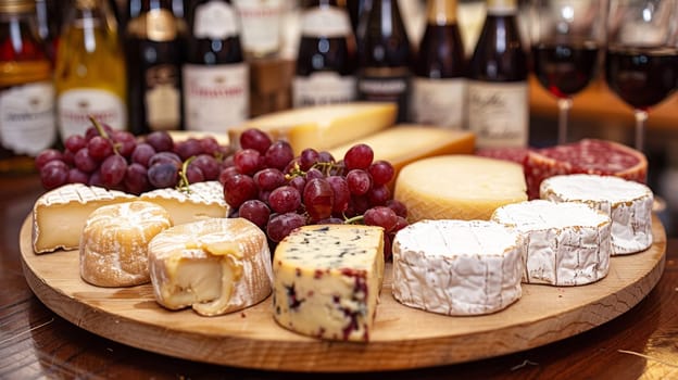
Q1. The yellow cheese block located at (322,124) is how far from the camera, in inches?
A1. 50.3 in or so.

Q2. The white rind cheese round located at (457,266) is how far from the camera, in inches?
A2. 33.9 in or so.

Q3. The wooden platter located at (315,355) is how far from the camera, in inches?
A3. 33.0 in or so.

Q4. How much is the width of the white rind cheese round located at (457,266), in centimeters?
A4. Looks like 8.9 cm.

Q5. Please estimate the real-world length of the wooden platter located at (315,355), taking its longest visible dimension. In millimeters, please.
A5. Approximately 414 mm.

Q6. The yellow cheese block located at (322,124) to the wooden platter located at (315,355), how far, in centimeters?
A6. Best guess: 47.4 cm.

